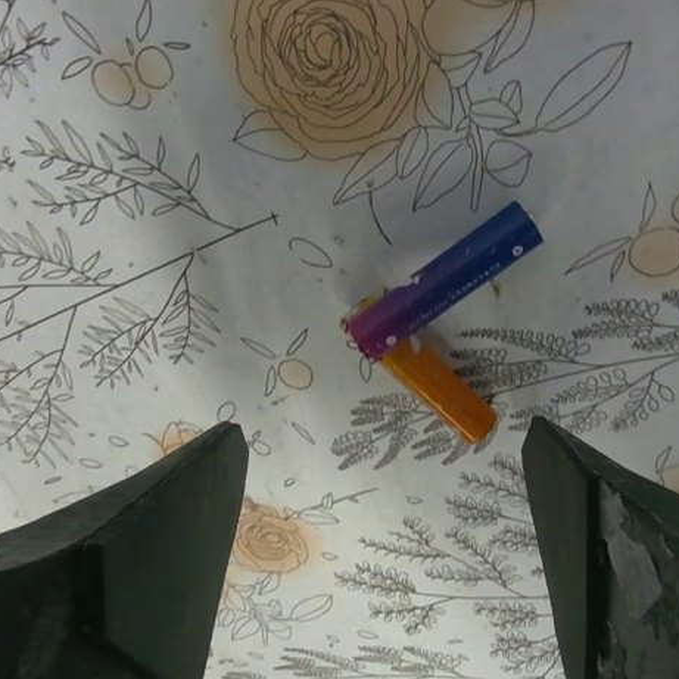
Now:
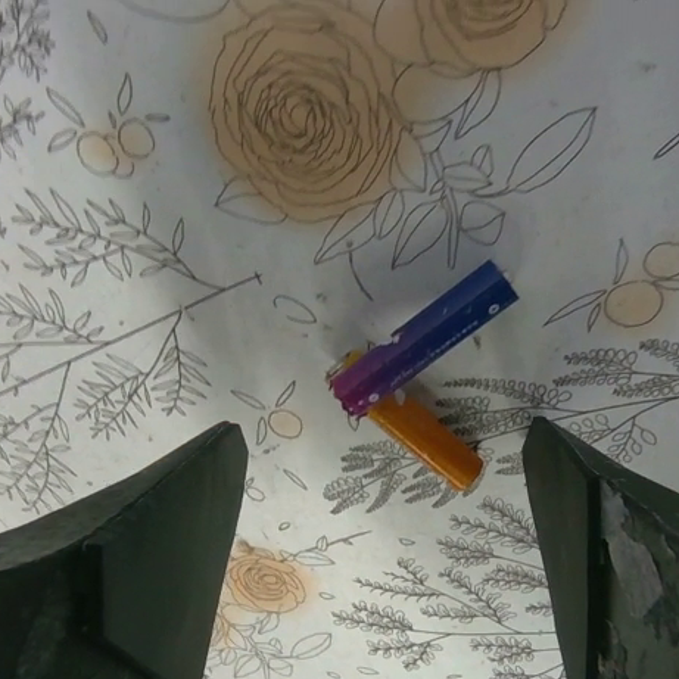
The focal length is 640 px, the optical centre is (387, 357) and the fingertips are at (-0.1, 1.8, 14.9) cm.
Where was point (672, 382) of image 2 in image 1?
out of view
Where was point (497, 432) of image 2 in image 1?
[512, 385]
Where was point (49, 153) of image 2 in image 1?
[62, 82]
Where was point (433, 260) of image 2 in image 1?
[455, 202]
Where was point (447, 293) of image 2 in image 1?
[469, 235]
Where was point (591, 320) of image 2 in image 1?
[614, 268]
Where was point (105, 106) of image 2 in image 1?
[123, 32]
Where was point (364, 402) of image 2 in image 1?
[381, 345]
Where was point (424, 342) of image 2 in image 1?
[446, 283]
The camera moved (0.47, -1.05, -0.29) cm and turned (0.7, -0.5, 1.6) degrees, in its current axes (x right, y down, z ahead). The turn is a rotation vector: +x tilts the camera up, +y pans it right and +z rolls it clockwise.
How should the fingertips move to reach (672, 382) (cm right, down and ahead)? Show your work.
In image 1: out of view, so can't triangulate
Depth by eye ≈ 14.0 cm
Right of the camera = (x − centre x) × depth ÷ focal length = (672 − 387) × 14.0 ÷ 640 = 6.2 cm
Down from the camera = (y − centre y) × depth ÷ focal length = (382 − 357) × 14.0 ÷ 640 = 0.5 cm
From the fingertips = (right, down, depth) − fingertips = (6.2, 0.5, 14.0) − (-0.1, 1.8, 14.9) = (6.3, -1.3, -0.9) cm
Is that point where the fingertips would close? no
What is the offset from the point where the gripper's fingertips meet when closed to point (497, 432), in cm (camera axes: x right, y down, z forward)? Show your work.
In image 1: (512, 385)
Lens distortion: small
Corrected for the turn = (512, 385) rotated by (-0.7, 0.5, -1.6) degrees = (519, 389)
Parallax in y = 389 − 432 = -43 px
Pixels from centre = 389 − 357 = 32 px
Depth = (focal length × move down − pixels from centre × move ahead) ÷ parallax = (640 × (-1.05) − 32 × (-0.29)) ÷ (-43) = (-672 − (-9.28)) ÷ (-43) = -662.72 ÷ (-43) = 15.4 cm
Right of the camera = (x − centre x) × depth ÷ focal length = (497 − 387) × 15.4 ÷ 640 = 2.6 cm
Down from the camera = (y − centre y) × depth ÷ focal length = (432 − 357) × 15.4 ÷ 640 = 1.8 cm
From the fingertips = (right, down, depth) − fingertips = (2.6, 1.8, 15.4) − (-0.1, 1.8, 14.9) = (2.7, 0.0, 0.5) cm
Is that point where the fingertips would close? maybe
